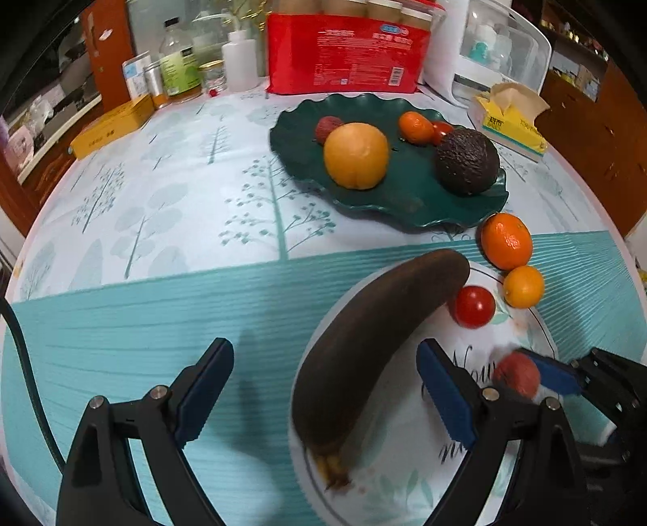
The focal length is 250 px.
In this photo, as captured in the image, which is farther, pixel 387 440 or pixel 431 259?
pixel 431 259

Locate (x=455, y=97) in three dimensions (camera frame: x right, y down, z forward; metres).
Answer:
(0.267, -0.355, 0.352)

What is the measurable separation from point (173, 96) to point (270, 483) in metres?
0.581

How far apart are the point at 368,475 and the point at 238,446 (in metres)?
0.069

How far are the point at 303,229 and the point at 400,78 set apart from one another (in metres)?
0.389

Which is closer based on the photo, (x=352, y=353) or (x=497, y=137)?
(x=352, y=353)

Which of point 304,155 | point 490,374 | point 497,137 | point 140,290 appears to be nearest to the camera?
point 490,374

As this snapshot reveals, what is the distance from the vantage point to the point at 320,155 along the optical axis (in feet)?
0.697

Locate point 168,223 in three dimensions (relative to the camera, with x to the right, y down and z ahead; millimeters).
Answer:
(-128, -42, 176)

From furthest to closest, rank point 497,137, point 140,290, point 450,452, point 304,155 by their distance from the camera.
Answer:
point 497,137 → point 304,155 → point 140,290 → point 450,452

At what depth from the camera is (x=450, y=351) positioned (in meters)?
0.130

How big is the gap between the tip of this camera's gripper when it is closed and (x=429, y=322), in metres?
0.066

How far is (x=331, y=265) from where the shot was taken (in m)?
0.159

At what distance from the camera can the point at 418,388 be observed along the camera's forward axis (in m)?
0.120

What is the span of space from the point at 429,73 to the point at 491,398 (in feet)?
1.936

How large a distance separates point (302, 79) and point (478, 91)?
343 mm

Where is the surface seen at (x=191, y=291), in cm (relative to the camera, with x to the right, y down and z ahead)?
(-8.4, 1.1, 14.6)

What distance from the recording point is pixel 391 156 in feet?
0.713

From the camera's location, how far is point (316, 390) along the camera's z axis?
9.3 centimetres

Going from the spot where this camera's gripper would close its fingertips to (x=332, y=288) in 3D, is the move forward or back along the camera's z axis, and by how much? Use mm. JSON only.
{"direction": "forward", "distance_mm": 20}

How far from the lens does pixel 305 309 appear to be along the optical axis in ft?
0.469

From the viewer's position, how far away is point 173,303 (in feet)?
0.462

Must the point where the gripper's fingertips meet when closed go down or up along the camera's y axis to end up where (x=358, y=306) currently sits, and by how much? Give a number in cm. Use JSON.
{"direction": "up", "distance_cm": 2.0}

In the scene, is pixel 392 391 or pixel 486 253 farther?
pixel 486 253

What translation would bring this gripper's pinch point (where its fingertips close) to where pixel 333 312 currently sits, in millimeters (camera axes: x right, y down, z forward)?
(7, -13, 12)

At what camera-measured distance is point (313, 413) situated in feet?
0.296

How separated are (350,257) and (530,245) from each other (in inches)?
5.56
